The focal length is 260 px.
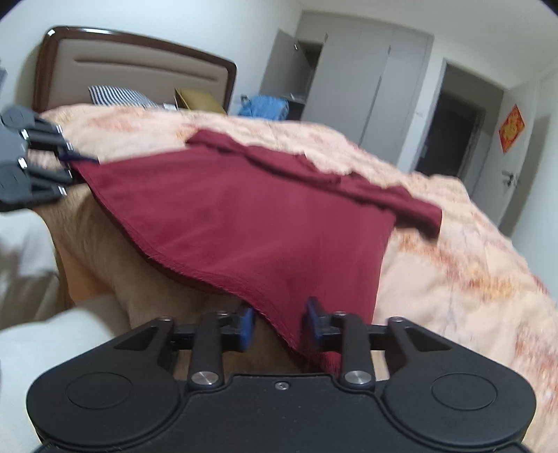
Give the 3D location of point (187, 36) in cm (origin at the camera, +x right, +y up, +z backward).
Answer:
(-82.4, 177.7, -165.0)

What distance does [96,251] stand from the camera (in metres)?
0.217

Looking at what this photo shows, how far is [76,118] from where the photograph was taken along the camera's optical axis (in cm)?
53.9

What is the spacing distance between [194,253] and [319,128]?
1.805m

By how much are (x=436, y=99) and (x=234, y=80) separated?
2.163 m

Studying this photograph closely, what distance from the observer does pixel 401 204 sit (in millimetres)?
384

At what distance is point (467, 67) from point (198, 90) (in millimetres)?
2850

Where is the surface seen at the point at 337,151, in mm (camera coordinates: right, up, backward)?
(277, 451, -1267)

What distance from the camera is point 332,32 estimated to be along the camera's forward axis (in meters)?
2.475

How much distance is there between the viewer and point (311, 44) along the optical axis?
271.4 centimetres

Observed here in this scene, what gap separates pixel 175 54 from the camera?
4.860 ft

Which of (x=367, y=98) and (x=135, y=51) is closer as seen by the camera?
(x=135, y=51)

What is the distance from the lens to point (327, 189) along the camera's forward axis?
0.404 meters

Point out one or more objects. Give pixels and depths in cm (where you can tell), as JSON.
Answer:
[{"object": "dark red garment", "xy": [244, 216]}, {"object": "bed", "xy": [453, 279], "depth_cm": 27.3}, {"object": "dark doorway", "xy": [453, 139], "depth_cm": 338.3}, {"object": "striped pillow", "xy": [115, 96], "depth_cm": 103.8}, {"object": "padded headboard", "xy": [140, 66], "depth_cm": 129.9}]

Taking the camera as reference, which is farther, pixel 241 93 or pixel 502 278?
pixel 241 93

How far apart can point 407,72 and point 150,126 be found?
113.23 inches

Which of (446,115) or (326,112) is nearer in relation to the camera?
(326,112)

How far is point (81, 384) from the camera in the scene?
0.046m
